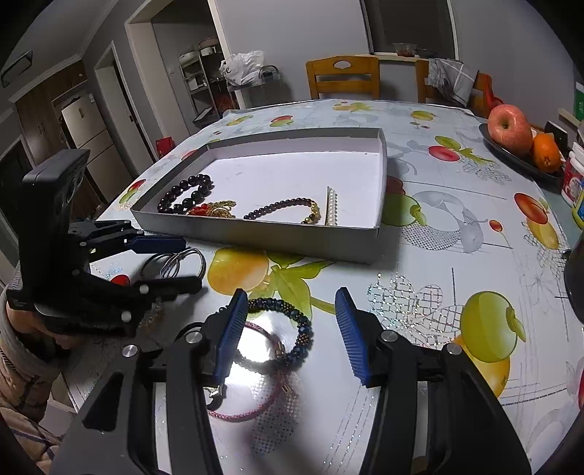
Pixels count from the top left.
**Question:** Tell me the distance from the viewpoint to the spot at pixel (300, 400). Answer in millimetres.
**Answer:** ~102 millimetres

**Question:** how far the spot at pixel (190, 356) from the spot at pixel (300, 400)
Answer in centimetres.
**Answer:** ~7.5 centimetres

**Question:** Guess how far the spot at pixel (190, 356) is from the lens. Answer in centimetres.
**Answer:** ~6.4 centimetres

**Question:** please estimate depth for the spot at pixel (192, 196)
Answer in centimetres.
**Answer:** ~26.8 centimetres

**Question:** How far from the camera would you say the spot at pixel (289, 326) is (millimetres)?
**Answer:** ~138 millimetres

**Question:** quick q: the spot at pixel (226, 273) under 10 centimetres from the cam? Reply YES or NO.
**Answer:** NO

